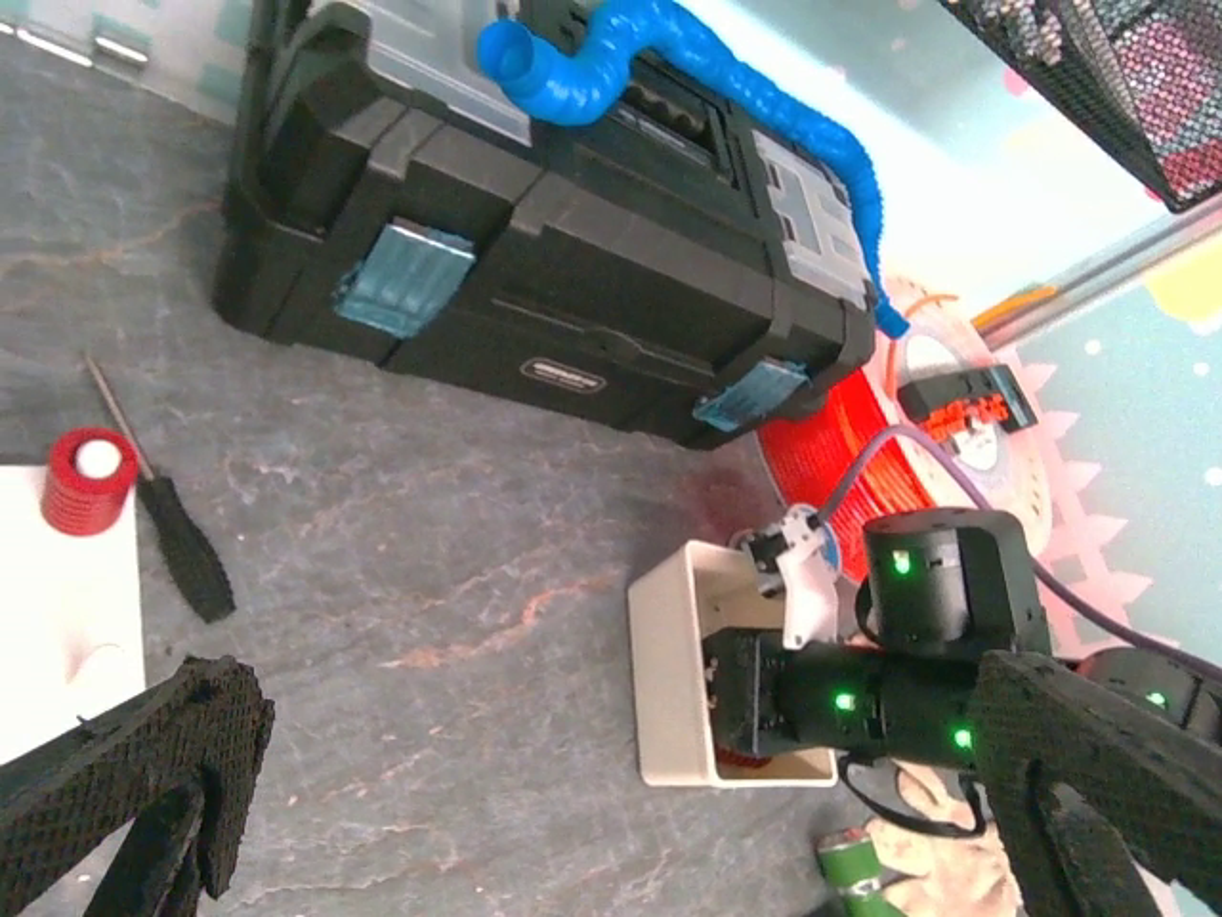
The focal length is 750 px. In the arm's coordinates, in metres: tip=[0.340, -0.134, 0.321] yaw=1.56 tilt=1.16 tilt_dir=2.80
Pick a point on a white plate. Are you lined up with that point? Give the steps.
White plate: at (67, 612)
Going straight down, the gripper lands at: (187, 901)
Offset right in the image ≈ -0.081 m
Offset up in the image ≈ 0.102 m
Image right, in the arm's axes = (cos(yaw), sin(yaw)) = (cos(1.56), sin(1.56)) = (0.011, 1.000)
Image up, in the arm's axes = (-sin(yaw), cos(yaw)) = (-1.000, 0.011)
Move = offset right × image right + offset up × image up = -0.081 × (0.011, 1.000) + 0.102 × (-1.000, 0.011) = (-0.103, -0.080) m
Goal = tip + move = (0.340, -0.134) + (-0.103, -0.080) = (0.237, -0.214) m
Distance to move = √((-0.103)² + (-0.080)²) = 0.130 m
Lined up (within 0.02 m)? 0.130 ≥ 0.02, so no
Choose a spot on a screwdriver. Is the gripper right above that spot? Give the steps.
Screwdriver: at (161, 505)
Going straight down, the gripper lands at: (187, 901)
Offset right in the image ≈ -0.064 m
Offset up in the image ≈ 0.161 m
Image right, in the arm's axes = (cos(yaw), sin(yaw)) = (cos(1.56), sin(1.56)) = (0.011, 1.000)
Image up, in the arm's axes = (-sin(yaw), cos(yaw)) = (-1.000, 0.011)
Move = offset right × image right + offset up × image up = -0.064 × (0.011, 1.000) + 0.161 × (-1.000, 0.011) = (-0.162, -0.062) m
Goal = tip + move = (0.340, -0.134) + (-0.162, -0.062) = (0.178, -0.196) m
Distance to move = √((-0.162)² + (-0.062)²) = 0.173 m
Lined up (within 0.02 m)? 0.173 ≥ 0.02, so no
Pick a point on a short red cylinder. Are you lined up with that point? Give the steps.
Short red cylinder: at (88, 480)
Going straight down, the gripper lands at: (187, 901)
Offset right in the image ≈ -0.089 m
Offset up in the image ≈ 0.136 m
Image right, in the arm's axes = (cos(yaw), sin(yaw)) = (cos(1.56), sin(1.56)) = (0.011, 1.000)
Image up, in the arm's axes = (-sin(yaw), cos(yaw)) = (-1.000, 0.011)
Move = offset right × image right + offset up × image up = -0.089 × (0.011, 1.000) + 0.136 × (-1.000, 0.011) = (-0.137, -0.088) m
Goal = tip + move = (0.340, -0.134) + (-0.137, -0.088) = (0.203, -0.222) m
Distance to move = √((-0.137)² + (-0.088)²) = 0.163 m
Lined up (within 0.02 m)? 0.163 ≥ 0.02, so no
